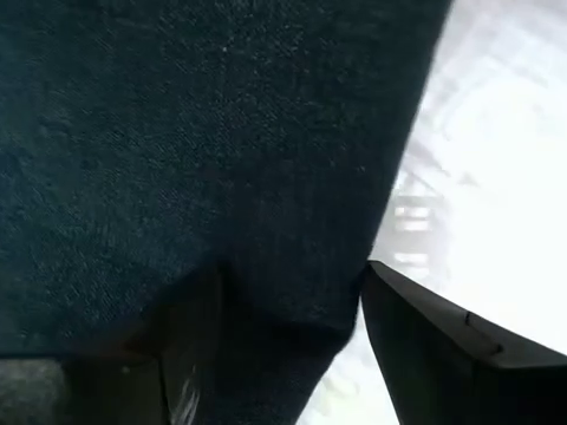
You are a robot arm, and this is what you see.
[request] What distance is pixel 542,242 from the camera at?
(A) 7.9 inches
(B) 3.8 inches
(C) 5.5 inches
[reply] C
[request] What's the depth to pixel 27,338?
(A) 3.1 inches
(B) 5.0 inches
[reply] B
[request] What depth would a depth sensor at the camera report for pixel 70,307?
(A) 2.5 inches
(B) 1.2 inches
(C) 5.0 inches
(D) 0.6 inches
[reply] C
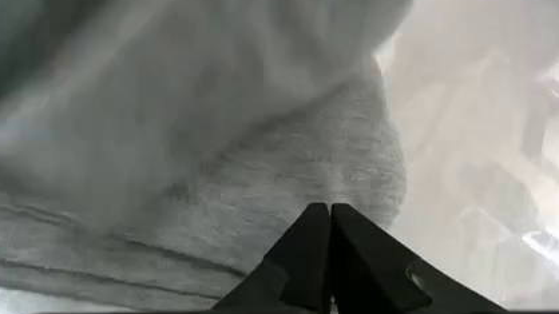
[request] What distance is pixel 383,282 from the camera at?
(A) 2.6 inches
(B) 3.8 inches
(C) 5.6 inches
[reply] A
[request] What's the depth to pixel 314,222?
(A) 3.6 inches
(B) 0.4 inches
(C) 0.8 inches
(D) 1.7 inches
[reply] A
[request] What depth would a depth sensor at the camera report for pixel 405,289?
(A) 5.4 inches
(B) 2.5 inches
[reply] B
